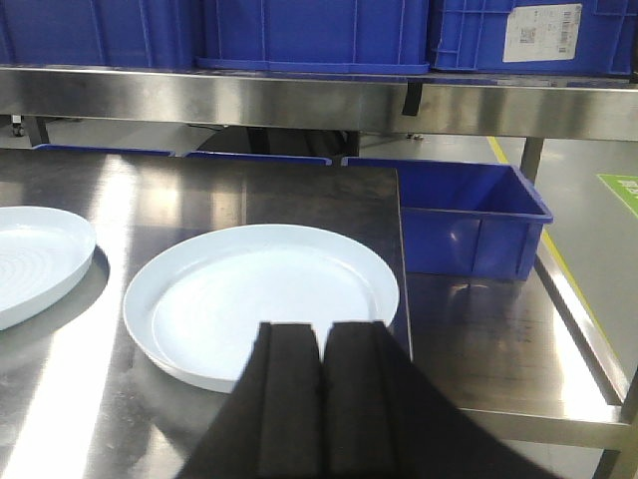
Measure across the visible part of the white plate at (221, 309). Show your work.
Actual span ≈ 17.8 cm
Edges: (140, 345), (366, 248)
Apparent span = sqrt((366 - 140)^2 + (345 - 248)^2) = 246 px
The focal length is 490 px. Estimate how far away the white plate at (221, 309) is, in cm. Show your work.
Depth = focal length * actual span / apparent span = 490 * 17.8 / 246 = 35.5 cm
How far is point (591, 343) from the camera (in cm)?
94.2
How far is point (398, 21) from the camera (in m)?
0.712
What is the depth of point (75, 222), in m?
0.432
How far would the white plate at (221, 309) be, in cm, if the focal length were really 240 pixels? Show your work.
Depth = focal length * actual span / apparent span = 240 * 17.8 / 246 = 17.4 cm
